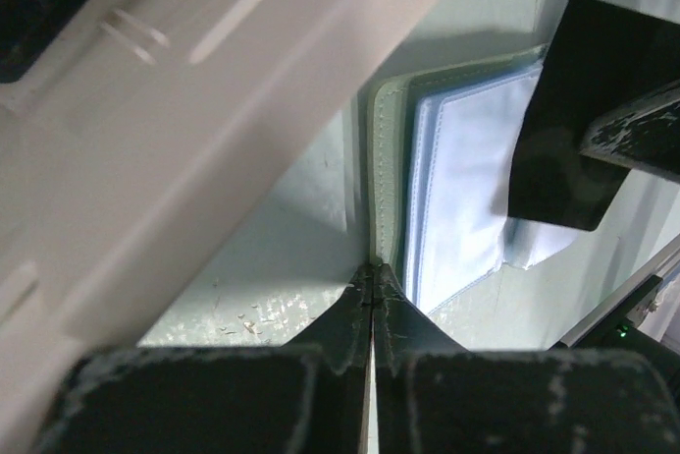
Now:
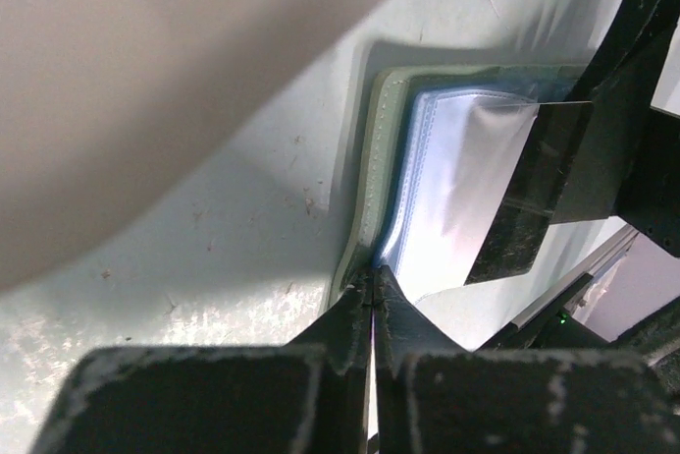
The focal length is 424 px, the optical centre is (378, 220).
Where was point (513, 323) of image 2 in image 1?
[562, 342]
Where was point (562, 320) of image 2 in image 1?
[623, 333]
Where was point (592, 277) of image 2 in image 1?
[661, 279]
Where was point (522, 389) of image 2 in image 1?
on the gripper
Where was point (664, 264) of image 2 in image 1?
out of view
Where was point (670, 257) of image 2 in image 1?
out of view
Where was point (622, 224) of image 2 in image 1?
out of view
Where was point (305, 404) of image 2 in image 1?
on the gripper
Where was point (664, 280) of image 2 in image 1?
out of view
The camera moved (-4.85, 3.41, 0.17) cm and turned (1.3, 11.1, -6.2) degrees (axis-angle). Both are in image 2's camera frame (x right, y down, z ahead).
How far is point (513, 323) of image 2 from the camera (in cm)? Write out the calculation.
Match in image 1: (562, 342)
Lens distortion: small
Without the rotation = (562, 342) rotated by (-1.3, -11.1, 6.2) degrees = (458, 359)
Parallax in x = 458 − 513 = -55 px
Pixels from centre = 458 − 378 = 80 px
Depth = (focal length × move right − pixels from centre × move ahead) / parallax = (424 × (-4.85) − 80 × 0.17) / (-55) = (-2056.4 − 13.6) / (-55) = -2070 / (-55) = 37.6 cm
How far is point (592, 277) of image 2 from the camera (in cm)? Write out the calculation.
Match in image 1: (661, 279)
Lens distortion: small
Without the rotation = (661, 279) rotated by (-1.3, -11.1, 6.2) degrees = (548, 306)
Parallax in x = 548 − 592 = -44 px
Pixels from centre = 548 − 378 = 170 px
Depth = (focal length × move right − pixels from centre × move ahead) / parallax = (424 × (-4.85) − 170 × 0.17) / (-44) = (-2056.4 − 28.9) / (-44) = -2085.3 / (-44) = 47.4 cm
